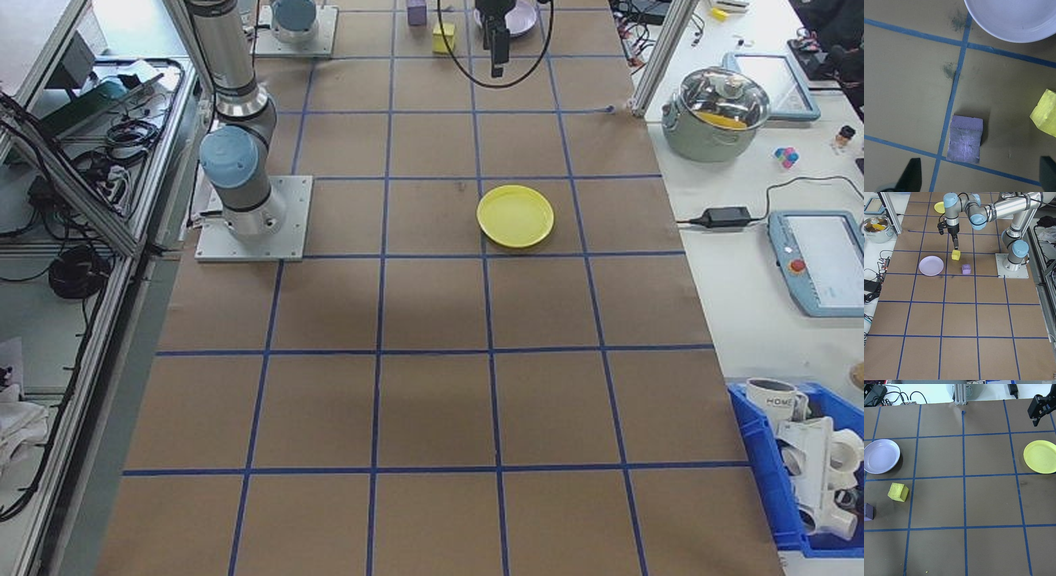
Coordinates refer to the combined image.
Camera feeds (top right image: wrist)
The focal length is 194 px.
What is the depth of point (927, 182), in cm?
42.5
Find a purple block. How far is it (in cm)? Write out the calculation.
Position in the image: (965, 139)
Endpoints: (962, 162), (967, 117)
Size in the image = sqrt((967 - 962)^2 + (162 - 117)^2) = 45 px
Physical size ≈ 8.2 cm
Distance = focal length * physical size / size in the image = 194 * 8.2 / 45 = 35.4 cm
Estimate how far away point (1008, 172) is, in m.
0.40
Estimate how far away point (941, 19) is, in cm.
34.8
